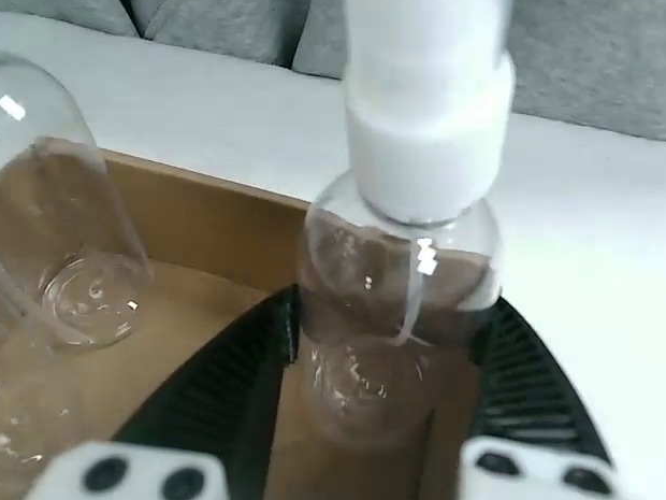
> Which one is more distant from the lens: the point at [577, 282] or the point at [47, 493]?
the point at [577, 282]
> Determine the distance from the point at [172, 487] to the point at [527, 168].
~8.7 inches
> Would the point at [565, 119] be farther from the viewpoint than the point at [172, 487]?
yes
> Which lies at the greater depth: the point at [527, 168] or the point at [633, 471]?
the point at [527, 168]
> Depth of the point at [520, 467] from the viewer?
~2.9 inches
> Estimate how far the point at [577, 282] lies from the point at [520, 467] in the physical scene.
~5.7 inches
